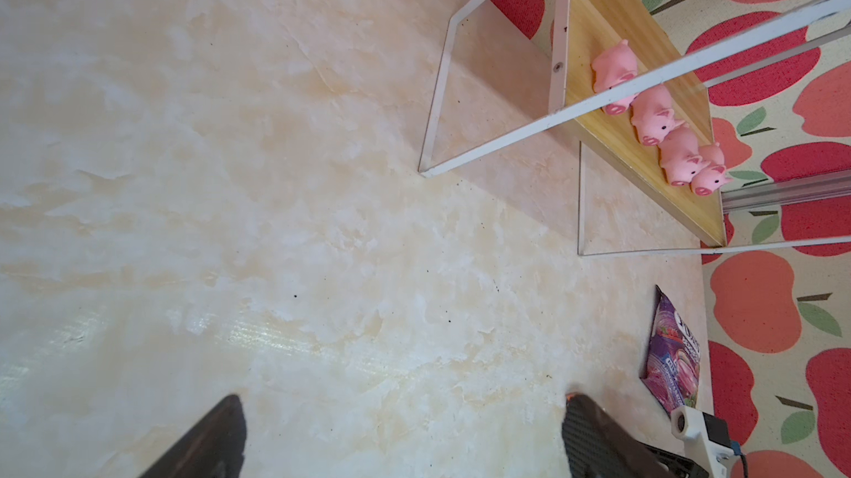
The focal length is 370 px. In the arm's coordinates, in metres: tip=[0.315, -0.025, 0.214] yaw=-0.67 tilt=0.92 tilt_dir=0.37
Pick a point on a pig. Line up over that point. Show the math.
Pig: at (653, 120)
Spot straight below the gripper: (238, 353)
Gap right in the image ≈ 0.259 m
Gap up in the image ≈ 0.164 m
Image right, in the arm's axes = (cos(yaw), sin(yaw)) = (cos(-0.67), sin(-0.67)) = (0.784, -0.621)
Image up, in the arm's axes = (-sin(yaw), cos(yaw)) = (0.621, 0.784)
Move = gap right · image right + gap up · image up = 0.259 · (0.784, -0.621) + 0.164 · (0.621, 0.784) = (0.305, -0.032) m
Target = tip + move = (0.315, -0.025) + (0.305, -0.032) = (0.620, -0.057) m
Length of the move = √(0.305² + (-0.032)²) = 0.307 m
Lined up already (within 0.02 m)? 0.307 ≥ 0.02, so no
